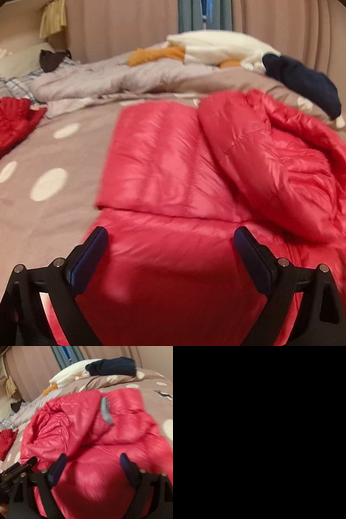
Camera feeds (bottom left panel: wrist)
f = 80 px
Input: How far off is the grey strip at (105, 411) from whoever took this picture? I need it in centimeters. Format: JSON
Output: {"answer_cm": 14.1}
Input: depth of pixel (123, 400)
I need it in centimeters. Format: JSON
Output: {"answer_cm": 15.1}
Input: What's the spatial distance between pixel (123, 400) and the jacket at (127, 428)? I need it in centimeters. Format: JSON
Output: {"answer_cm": 7.0}
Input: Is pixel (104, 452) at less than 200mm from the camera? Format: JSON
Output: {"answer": true}
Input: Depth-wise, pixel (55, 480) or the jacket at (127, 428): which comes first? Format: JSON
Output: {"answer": "pixel (55, 480)"}
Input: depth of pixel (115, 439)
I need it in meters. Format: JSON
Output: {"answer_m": 0.118}
